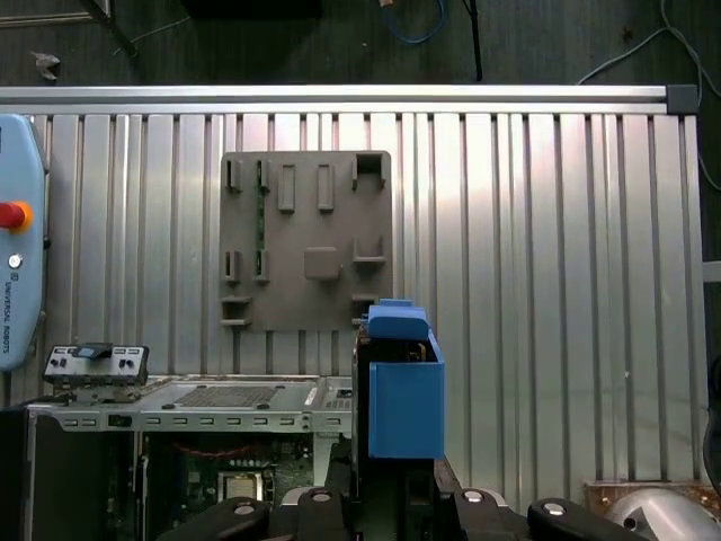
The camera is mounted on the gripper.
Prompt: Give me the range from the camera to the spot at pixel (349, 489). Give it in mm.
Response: 121 millimetres.

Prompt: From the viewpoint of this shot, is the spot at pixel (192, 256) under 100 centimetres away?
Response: Yes.

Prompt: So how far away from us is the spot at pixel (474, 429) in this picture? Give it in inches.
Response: 21.1 inches.

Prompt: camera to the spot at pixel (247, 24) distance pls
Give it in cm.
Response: 140.7 centimetres.

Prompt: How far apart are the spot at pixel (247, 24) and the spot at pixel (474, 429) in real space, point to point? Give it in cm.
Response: 140.8 centimetres.

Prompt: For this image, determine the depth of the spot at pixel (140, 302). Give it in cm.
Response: 54.1 centimetres.

